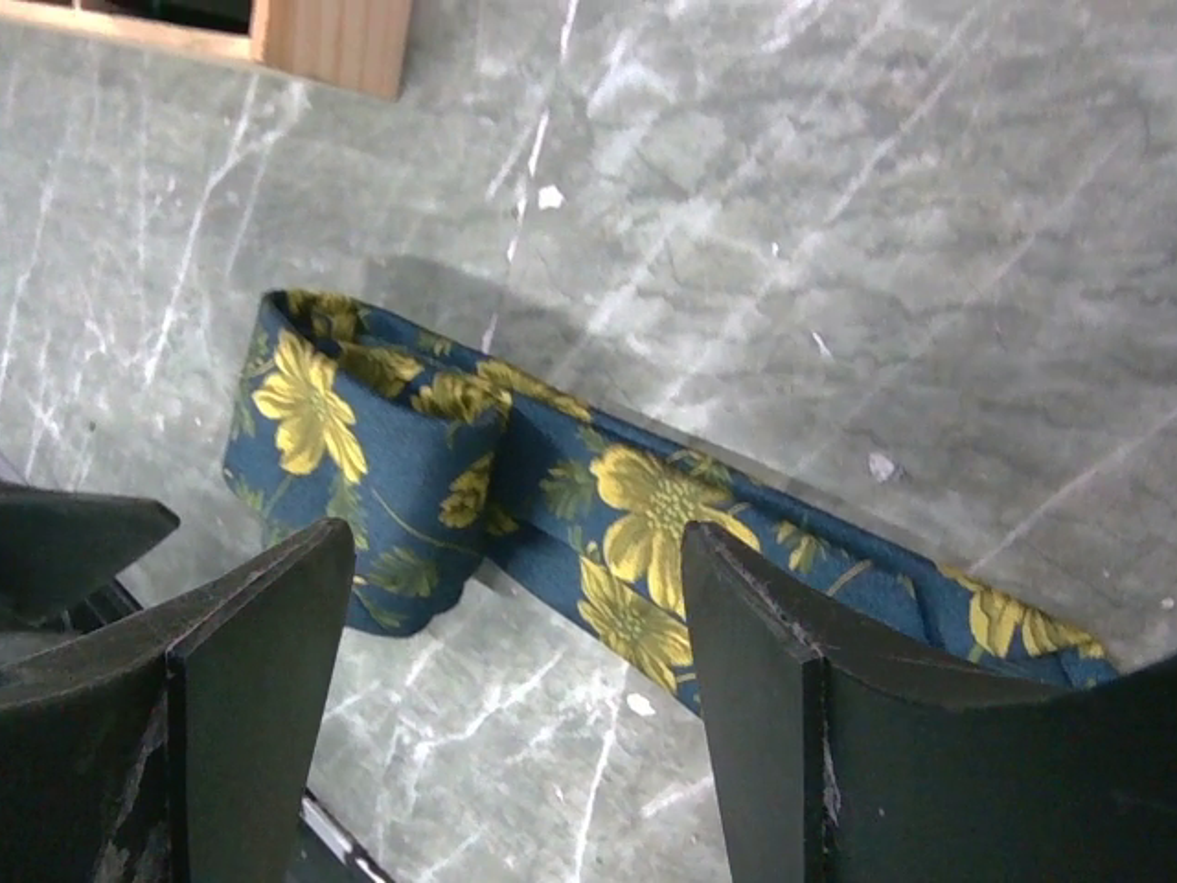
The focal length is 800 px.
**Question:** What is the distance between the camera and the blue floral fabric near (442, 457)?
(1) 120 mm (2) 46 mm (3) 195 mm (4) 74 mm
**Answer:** 3

